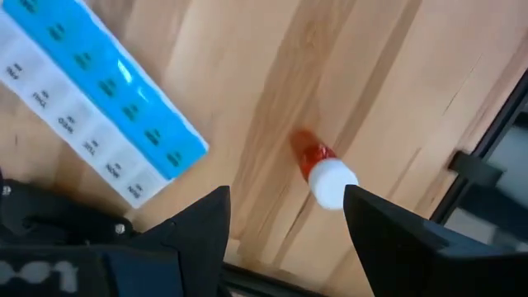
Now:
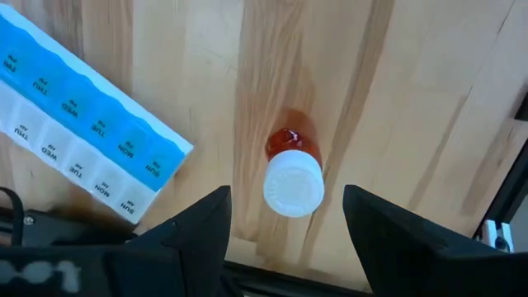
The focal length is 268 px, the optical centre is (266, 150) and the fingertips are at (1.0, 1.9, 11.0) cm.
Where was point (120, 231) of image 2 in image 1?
[111, 214]
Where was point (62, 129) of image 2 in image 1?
[88, 104]
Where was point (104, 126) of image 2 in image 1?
[136, 111]
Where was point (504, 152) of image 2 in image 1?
[436, 193]
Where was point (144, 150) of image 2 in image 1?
[170, 140]
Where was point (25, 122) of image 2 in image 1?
[49, 89]
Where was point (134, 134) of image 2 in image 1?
[164, 123]
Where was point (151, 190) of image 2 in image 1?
[164, 178]
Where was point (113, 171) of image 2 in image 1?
[130, 154]
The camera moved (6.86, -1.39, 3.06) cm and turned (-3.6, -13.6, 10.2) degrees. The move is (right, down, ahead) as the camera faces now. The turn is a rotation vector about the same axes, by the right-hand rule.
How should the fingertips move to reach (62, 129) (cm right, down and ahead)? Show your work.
Match in image 1: (88, 104)
Lens distortion: small
Corrected for the turn = (88, 104) rotated by (3.6, 13.6, -10.2) degrees = (161, 117)
Shift in x = 161 - 62 = 99 px
Pixels from centre = 161 - 266 = -105 px
Depth = (focal length × move right - pixels from centre × move ahead) / shift = (268 × 6.86 - (-105) × 3.06) / 99 = (1838.48 - (-321.3)) / 99 = 2159.78 / 99 = 21.8 cm
Right of the camera ≈ -16.8 cm
Down from the camera ≈ -1.7 cm
From the fingertips = (right, down, depth) - fingertips = (-16.8, -1.7, 21.8) - (1.0, 1.9, 11.0) = (-17.8, -3.6, 10.8) cm
Would the fingertips close on that exact spot? no
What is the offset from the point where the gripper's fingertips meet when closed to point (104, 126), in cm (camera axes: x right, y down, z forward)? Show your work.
Match in image 1: (136, 111)
Lens distortion: small
Corrected for the turn = (136, 111) rotated by (3.6, 13.6, -10.2) degrees = (201, 114)
Shift in x = 201 - 104 = 97 px
Pixels from centre = 201 - 266 = -65 px
Depth = (focal length × move right - pixels from centre × move ahead) / shift = (268 × 6.86 - (-65) × 3.06) / 97 = (1838.48 - (-198.9)) / 97 = 2037.38 / 97 = 21.0 cm
Right of the camera = (x - centre x) × depth / focal length = (104 - 266) × 21.0 / 268 = -12.7 cm
Down from the camera = (y - centre y) × depth / focal length = (126 - 150) × 21.0 / 268 = -1.9 cm
From the fingertips = (right, down, depth) - fingertips = (-12.7, -1.9, 21.0) - (1.0, 1.9, 11.0) = (-13.7, -3.8, 10.0) cm
Would the fingertips close on that exact spot? no
